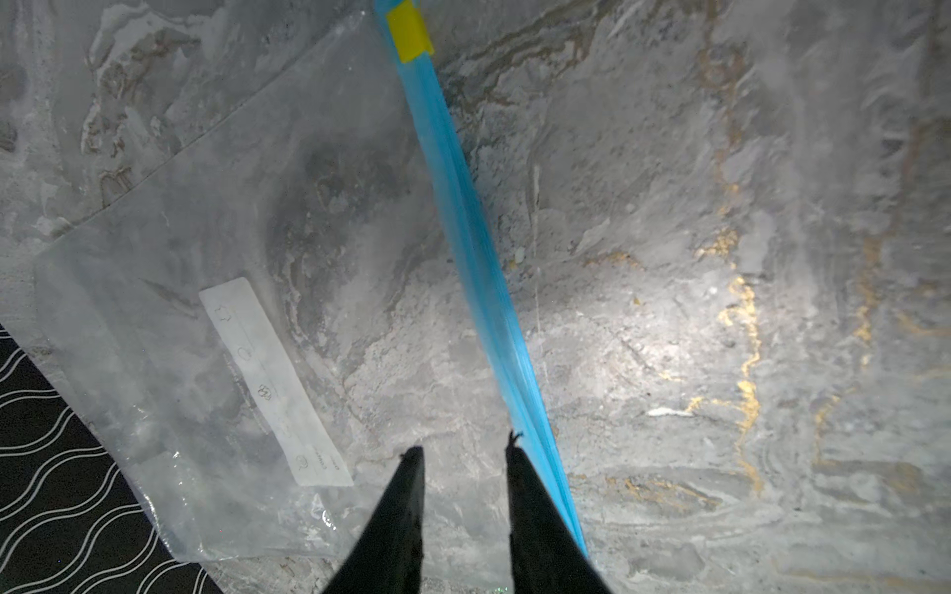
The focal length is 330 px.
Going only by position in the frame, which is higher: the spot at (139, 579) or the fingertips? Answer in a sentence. The fingertips are higher in the frame.
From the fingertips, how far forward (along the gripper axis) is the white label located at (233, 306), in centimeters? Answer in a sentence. The remaining forward travel before the fingers are even with the white label is 10.9 centimeters.
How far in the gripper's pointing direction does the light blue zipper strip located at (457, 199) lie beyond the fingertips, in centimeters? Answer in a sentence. The forward distance from the fingertips along the gripper's axis to the light blue zipper strip is 6.1 centimeters.
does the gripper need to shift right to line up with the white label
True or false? false
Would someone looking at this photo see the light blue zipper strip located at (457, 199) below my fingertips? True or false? False.
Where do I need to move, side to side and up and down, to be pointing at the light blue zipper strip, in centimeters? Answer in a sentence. Depth aside, aligning with the light blue zipper strip needs a move of 0.2 centimeters left and 5.7 centimeters up.
